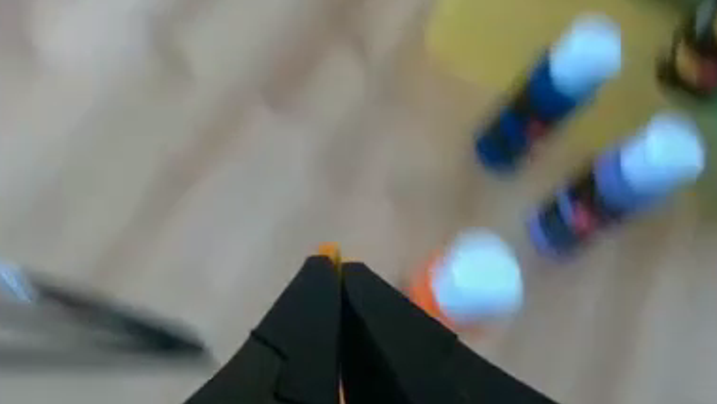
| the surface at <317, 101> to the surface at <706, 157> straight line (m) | 0.224 |
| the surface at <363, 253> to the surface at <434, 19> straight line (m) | 0.166 |
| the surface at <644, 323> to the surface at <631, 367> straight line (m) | 0.029 |
